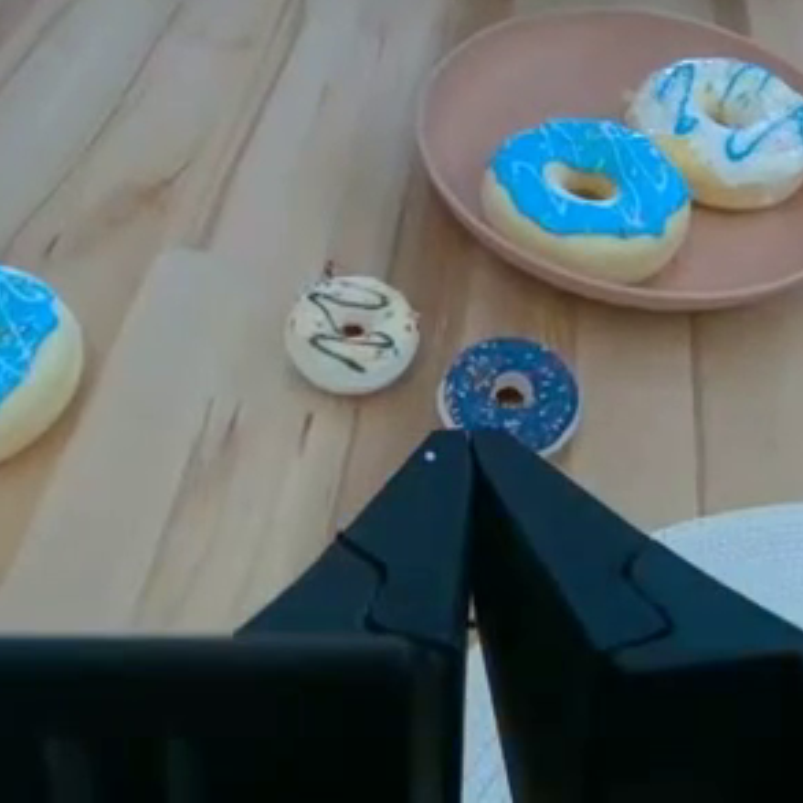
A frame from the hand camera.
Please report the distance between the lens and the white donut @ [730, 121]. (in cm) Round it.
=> Approximately 37 centimetres.
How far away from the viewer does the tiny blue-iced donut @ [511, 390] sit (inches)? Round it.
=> The depth is 12 inches.
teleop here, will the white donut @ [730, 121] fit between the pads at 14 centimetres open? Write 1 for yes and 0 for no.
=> 1
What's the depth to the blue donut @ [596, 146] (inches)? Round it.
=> Looks like 14 inches.
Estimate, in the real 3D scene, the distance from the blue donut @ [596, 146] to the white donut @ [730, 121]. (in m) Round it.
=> Best guess: 0.06 metres.
